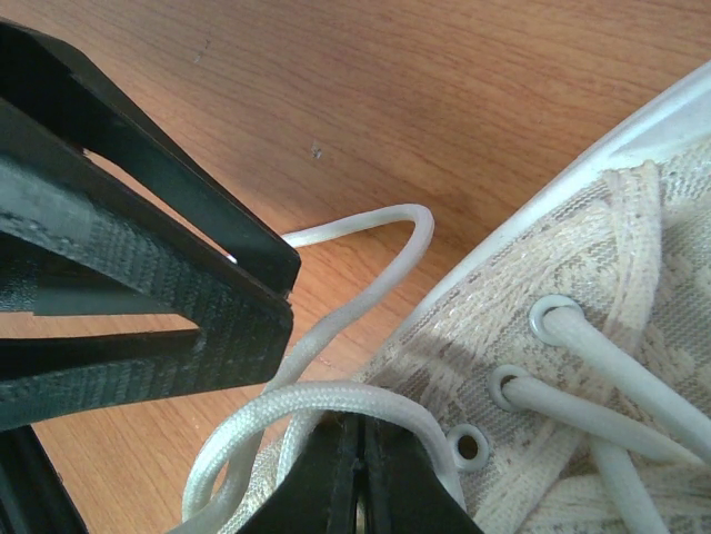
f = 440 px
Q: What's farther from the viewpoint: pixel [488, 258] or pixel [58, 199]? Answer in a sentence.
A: Pixel [488, 258] sits farther back.
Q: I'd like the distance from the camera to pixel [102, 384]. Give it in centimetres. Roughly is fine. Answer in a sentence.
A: That's 7 centimetres.
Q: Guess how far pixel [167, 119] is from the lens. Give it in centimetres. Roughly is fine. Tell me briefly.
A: Close to 21 centimetres.
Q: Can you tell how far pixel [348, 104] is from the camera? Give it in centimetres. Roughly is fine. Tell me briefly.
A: About 16 centimetres.
